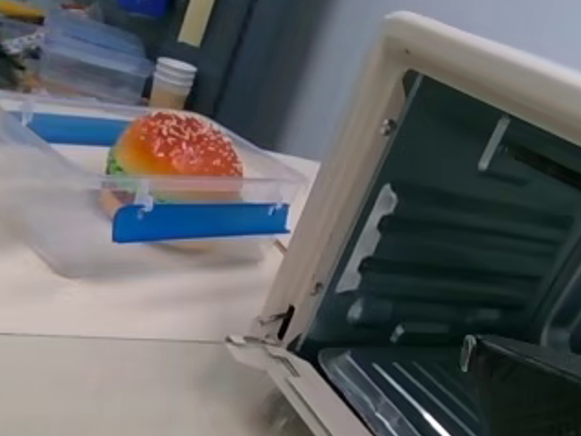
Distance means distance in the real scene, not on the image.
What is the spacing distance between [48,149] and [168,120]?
128mm

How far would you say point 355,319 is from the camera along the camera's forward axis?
1.190 feet

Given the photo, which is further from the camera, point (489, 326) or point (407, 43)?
point (489, 326)

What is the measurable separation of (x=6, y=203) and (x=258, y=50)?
668 mm

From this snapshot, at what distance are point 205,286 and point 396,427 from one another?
0.20 metres

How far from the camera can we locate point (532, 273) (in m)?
0.42

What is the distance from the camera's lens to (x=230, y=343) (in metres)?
0.33

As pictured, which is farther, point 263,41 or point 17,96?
point 263,41

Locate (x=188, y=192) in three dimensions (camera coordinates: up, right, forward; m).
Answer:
(0.015, -0.062, 0.436)

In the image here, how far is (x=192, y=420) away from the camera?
33.2 centimetres

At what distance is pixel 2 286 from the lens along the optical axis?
380mm

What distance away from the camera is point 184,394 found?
35.1 centimetres

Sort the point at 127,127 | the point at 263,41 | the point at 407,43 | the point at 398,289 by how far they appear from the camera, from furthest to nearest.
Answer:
the point at 263,41 > the point at 127,127 > the point at 398,289 > the point at 407,43

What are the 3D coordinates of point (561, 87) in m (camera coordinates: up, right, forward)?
(0.040, 0.083, 0.244)

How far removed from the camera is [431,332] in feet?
1.30

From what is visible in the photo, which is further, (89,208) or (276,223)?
(276,223)

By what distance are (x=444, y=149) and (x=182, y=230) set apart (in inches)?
6.61

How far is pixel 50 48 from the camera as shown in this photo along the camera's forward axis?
107.4 centimetres

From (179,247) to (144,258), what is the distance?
39 mm

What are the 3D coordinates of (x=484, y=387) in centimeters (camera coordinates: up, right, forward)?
(-2.3, 2.6, 10.0)

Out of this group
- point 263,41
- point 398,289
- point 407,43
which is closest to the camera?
point 407,43

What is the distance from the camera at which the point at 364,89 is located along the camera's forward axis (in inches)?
12.71

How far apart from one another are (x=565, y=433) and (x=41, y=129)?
460 millimetres
